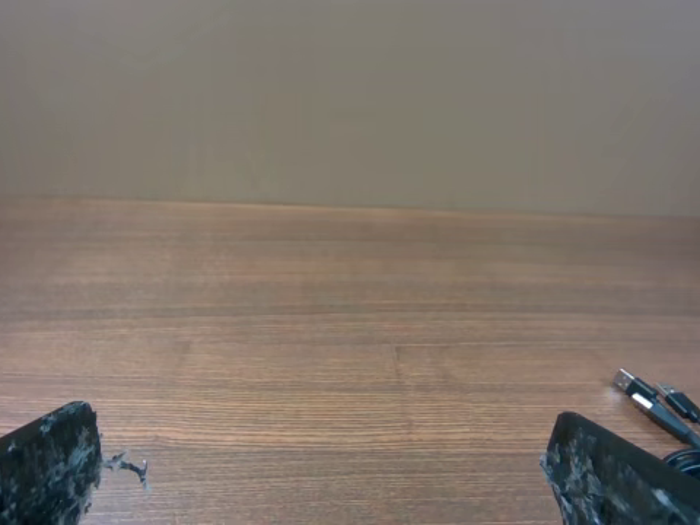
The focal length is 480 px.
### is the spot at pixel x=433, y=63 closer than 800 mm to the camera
Yes.

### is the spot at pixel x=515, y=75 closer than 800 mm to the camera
Yes.

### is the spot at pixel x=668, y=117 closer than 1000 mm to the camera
Yes.

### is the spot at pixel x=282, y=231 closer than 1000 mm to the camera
Yes.

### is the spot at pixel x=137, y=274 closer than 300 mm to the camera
No.

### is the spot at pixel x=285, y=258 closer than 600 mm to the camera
Yes.

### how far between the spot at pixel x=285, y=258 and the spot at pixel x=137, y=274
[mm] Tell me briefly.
About 146 mm.

